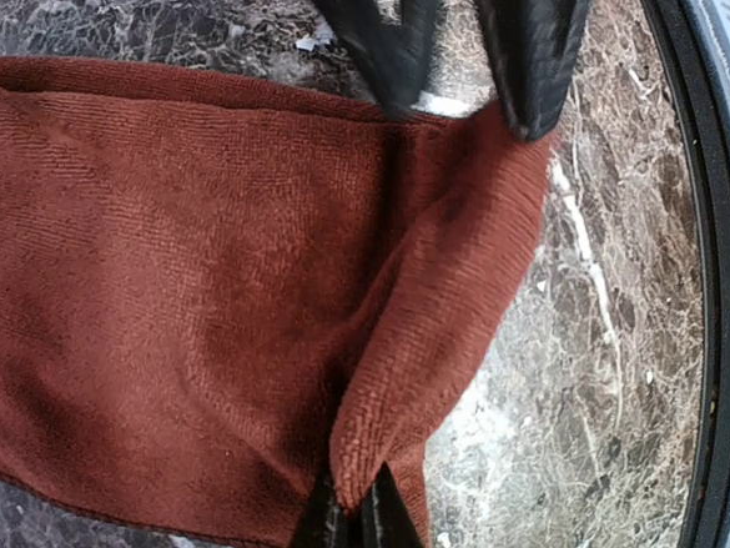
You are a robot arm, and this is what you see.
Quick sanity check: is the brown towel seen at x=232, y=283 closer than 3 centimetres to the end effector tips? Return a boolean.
False
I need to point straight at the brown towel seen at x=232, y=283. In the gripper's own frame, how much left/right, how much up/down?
3.0 centimetres left; 3.9 centimetres up
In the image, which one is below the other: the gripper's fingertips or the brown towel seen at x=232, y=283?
The gripper's fingertips
